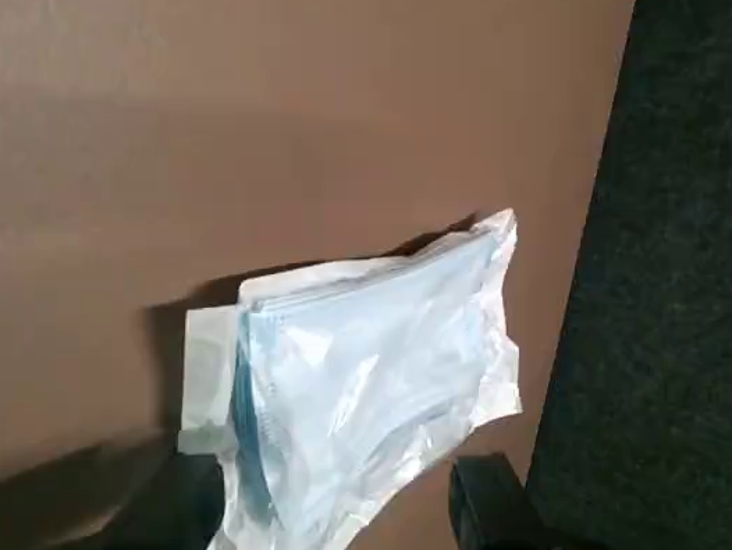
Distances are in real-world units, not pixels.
Euclidean point x=233, y=36–point x=656, y=162 ... 54cm
point x=233, y=36 depth ... 17cm
distance point x=581, y=259 to point x=187, y=138 ... 56cm
sensor-to-point x=597, y=184 distance ... 61cm
direct distance point x=77, y=510–point x=597, y=184 ... 59cm
estimated depth of point x=77, y=510 ... 16cm
depth diff point x=581, y=259 - point x=187, y=138 ... 47cm
point x=677, y=401 distance from viewpoint ... 59cm
